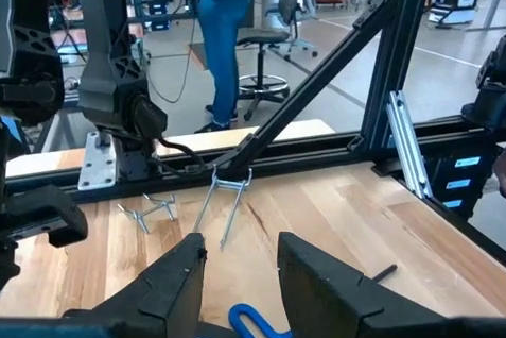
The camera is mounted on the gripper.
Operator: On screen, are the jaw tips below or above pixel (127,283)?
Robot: Above.
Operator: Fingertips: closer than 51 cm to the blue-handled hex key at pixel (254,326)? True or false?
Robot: True.
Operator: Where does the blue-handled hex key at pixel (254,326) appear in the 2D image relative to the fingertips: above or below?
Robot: Below.
